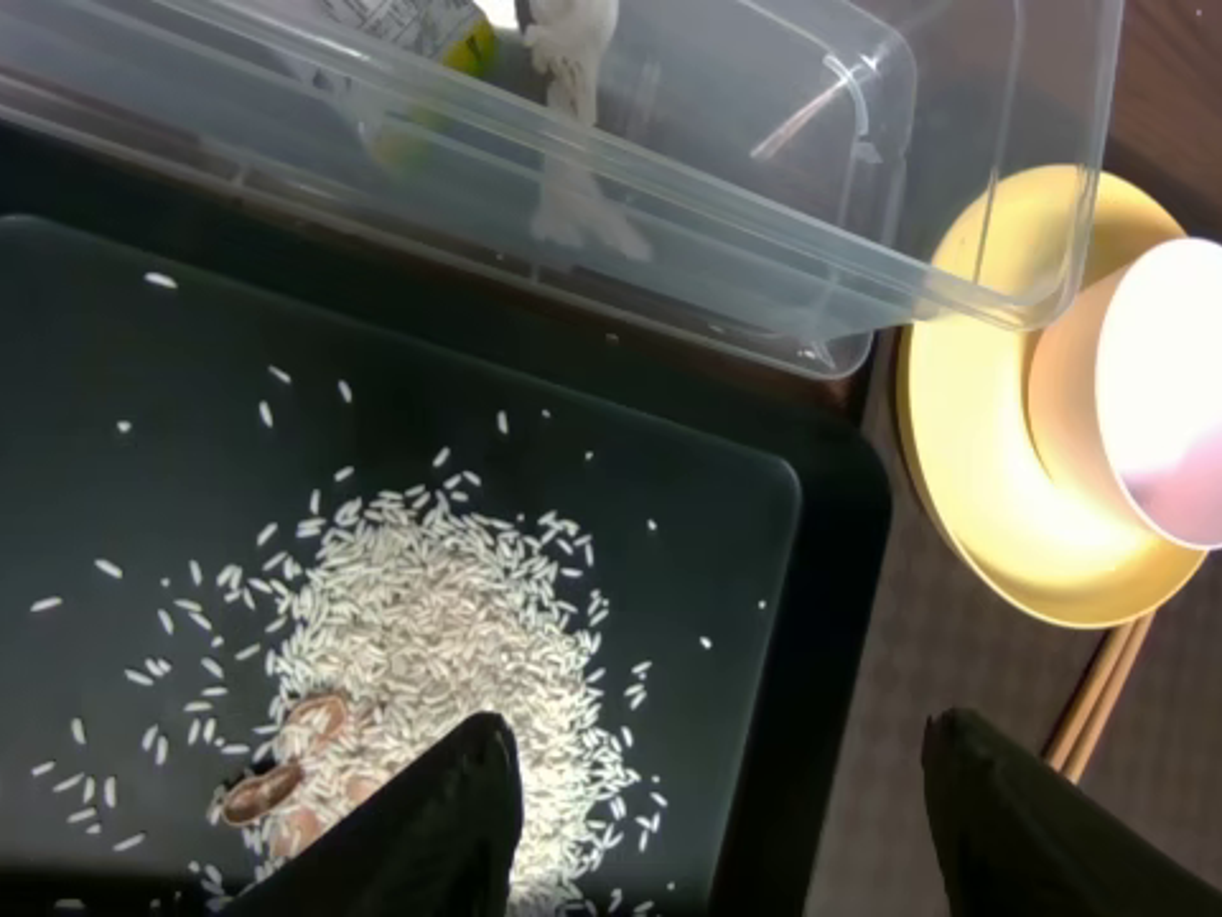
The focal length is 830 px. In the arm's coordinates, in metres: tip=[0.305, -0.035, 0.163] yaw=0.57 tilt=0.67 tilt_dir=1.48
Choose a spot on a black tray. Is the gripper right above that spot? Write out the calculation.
Black tray: pixel (49, 347)
Spot straight below the gripper: (467, 600)
Gap right in the picture ≈ -0.104 m
Gap up in the picture ≈ 0.067 m
Picture right, in the arm's axes = (cos(yaw), sin(yaw)) = (cos(0.57), sin(0.57)) = (0.842, 0.540)
Picture up, in the arm's axes = (-sin(yaw), cos(yaw)) = (-0.540, 0.842)
Move = gap right × picture right + gap up × picture up = -0.104 × (0.842, 0.540) + 0.067 × (-0.540, 0.842) = (-0.124, 0.000) m
New position = tip + move = (0.305, -0.035) + (-0.124, 0.000) = (0.181, -0.035) m
Length of the move = √((-0.124)² + 0.000²) = 0.124 m
Lined up (within 0.02 m)? 0.124 ≥ 0.02, so no
